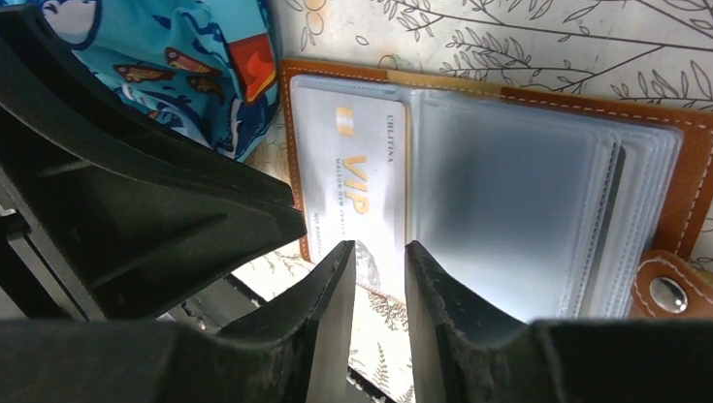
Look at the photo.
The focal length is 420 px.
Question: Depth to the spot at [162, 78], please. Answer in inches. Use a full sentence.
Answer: The spot at [162, 78] appears at a camera distance of 7.6 in.

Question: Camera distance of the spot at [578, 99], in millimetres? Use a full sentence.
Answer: The distance from the camera to the spot at [578, 99] is 112 mm.

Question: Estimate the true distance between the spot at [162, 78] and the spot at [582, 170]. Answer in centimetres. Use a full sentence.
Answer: The segment joining the spot at [162, 78] and the spot at [582, 170] has a length of 17.7 cm.

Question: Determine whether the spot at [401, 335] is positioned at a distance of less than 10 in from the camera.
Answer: Yes

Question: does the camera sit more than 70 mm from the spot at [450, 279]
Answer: Yes

